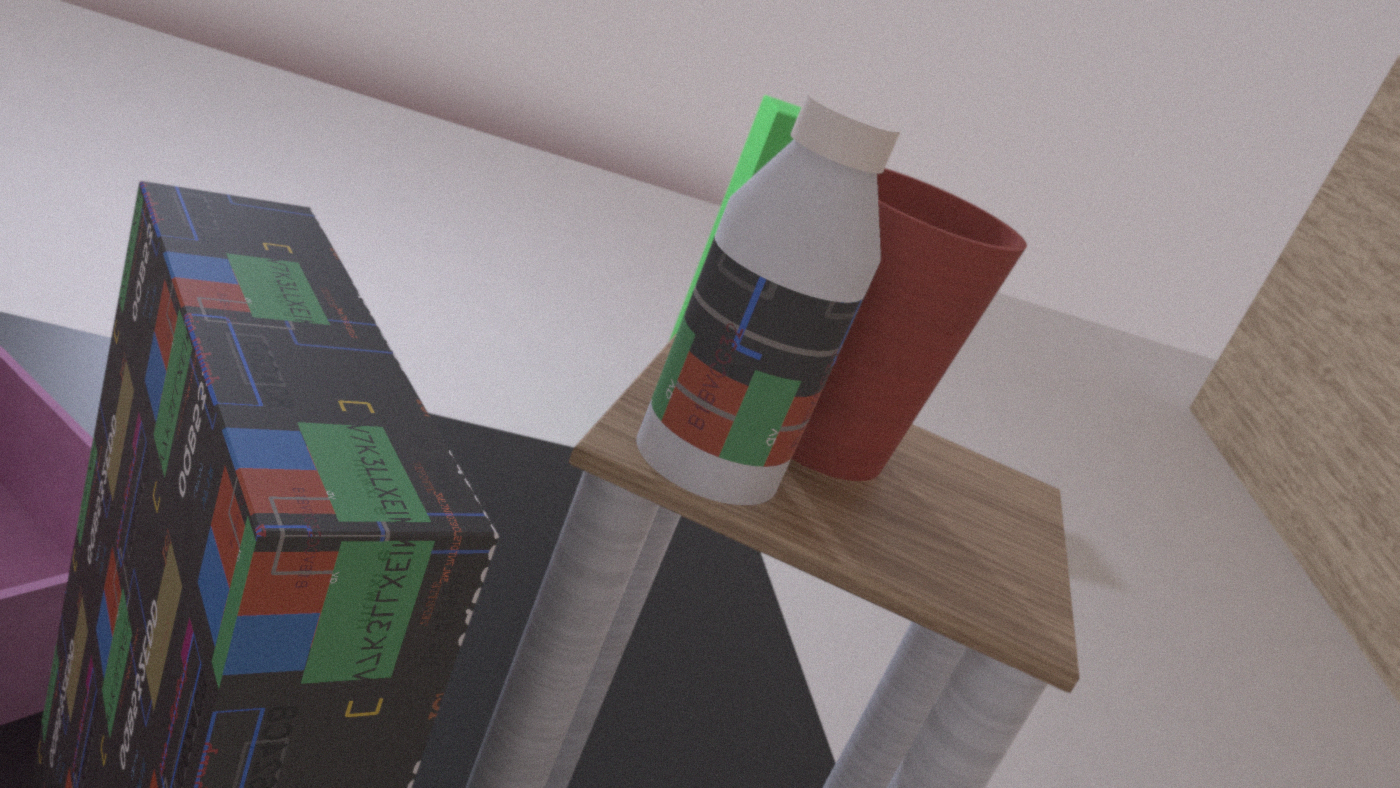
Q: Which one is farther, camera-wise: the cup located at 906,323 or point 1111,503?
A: Of the two, the cup located at 906,323 and point 1111,503, the farther is point 1111,503.
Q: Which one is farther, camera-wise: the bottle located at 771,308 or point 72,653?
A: Of the two, the bottle located at 771,308 and point 72,653, the farther is point 72,653.
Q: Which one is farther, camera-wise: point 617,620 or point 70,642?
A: Of the two, point 617,620 and point 70,642, the farther is point 617,620.
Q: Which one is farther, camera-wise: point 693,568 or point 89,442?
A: Of the two, point 693,568 and point 89,442, the farther is point 693,568.
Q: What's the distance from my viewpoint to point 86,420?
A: From the viewpoint of this photo, point 86,420 is 0.766 m away.
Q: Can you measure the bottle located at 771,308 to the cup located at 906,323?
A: In the real scene, the bottle located at 771,308 and the cup located at 906,323 are separated by 0.063 m, point to point.
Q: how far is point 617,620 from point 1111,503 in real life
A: The estimated distance from point 617,620 to point 1111,503 is 3.504 m.
